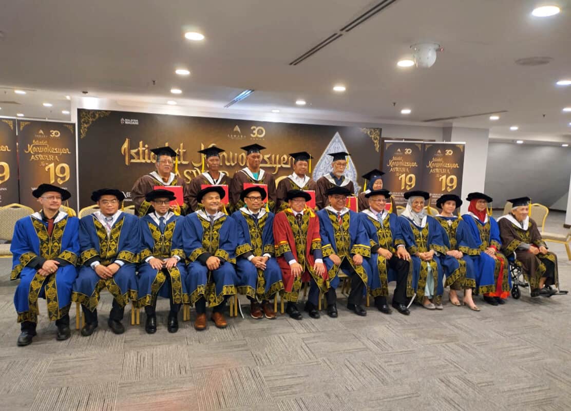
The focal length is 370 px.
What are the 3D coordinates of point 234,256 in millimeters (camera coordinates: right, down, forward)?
(-489, 489, 3568)

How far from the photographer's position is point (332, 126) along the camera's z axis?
7.90 metres

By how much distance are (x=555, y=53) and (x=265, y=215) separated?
3.11 meters

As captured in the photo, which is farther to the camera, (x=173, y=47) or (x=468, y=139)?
(x=468, y=139)

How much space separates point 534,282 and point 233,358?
3.60 metres

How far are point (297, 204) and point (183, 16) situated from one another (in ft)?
6.32

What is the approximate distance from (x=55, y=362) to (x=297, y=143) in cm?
597

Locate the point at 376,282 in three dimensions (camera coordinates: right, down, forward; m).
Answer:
(0.95, 0.80, 3.87)

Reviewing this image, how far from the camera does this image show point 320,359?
2.85 meters

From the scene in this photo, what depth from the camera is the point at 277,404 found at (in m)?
2.29

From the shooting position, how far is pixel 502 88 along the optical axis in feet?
16.3

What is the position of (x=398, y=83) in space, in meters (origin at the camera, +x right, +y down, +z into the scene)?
(1.52, -1.63, 5.02)

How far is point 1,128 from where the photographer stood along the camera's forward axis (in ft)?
20.5

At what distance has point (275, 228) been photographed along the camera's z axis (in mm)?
3719

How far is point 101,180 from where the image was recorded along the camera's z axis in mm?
6773

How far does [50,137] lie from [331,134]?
5.28 m

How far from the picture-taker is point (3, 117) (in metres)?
6.27

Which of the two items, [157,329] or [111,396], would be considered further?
[157,329]

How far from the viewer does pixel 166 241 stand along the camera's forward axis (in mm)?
3469

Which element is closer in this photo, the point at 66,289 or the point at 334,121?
the point at 66,289

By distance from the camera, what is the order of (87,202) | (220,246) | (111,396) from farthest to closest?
(87,202), (220,246), (111,396)

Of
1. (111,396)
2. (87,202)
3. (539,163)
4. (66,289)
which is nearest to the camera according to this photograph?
(111,396)

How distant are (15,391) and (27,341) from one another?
70cm
